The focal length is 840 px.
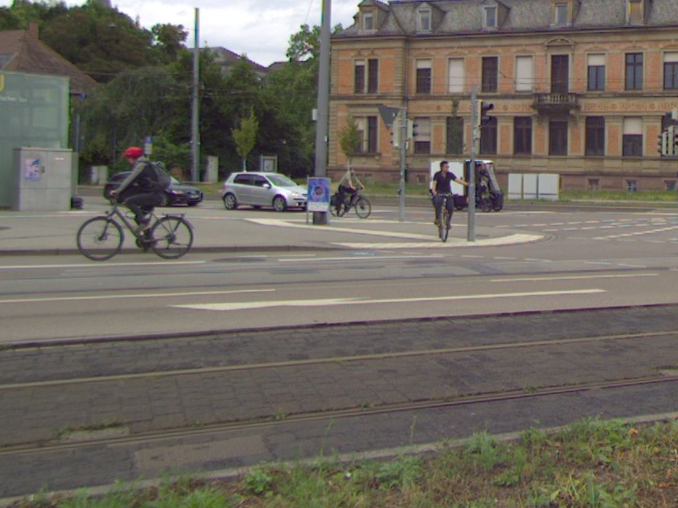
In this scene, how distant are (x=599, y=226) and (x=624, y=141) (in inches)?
1593

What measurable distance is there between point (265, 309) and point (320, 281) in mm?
2336

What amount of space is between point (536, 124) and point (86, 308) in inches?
1986

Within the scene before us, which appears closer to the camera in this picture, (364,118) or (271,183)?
(271,183)

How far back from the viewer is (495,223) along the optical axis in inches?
895

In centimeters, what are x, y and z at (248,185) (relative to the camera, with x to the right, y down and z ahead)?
(-343, -264, 3442)

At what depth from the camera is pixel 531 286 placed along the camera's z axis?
1025 centimetres

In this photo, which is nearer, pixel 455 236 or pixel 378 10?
pixel 455 236

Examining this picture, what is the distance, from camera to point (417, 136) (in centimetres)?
6373

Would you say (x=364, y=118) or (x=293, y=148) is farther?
(x=293, y=148)

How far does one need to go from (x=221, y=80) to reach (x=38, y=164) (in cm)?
4016

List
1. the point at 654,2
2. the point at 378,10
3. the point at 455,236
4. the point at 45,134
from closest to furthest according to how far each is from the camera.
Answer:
the point at 455,236
the point at 45,134
the point at 654,2
the point at 378,10

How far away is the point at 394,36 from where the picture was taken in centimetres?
6042

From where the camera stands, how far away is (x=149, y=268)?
12.7 m

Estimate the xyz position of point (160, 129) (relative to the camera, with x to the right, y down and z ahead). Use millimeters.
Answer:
(-13003, -9122, 66348)

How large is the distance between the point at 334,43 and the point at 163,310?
56.4m

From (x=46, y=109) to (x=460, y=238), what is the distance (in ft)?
53.4

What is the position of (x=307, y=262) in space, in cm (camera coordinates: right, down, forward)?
(-43, 11, 1338)

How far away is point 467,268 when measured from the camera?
481 inches

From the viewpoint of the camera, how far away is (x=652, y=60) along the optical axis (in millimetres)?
51446

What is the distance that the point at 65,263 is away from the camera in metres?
13.7

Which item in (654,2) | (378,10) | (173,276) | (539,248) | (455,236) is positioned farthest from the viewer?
(378,10)

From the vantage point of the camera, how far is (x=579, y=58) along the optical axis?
54.1 meters
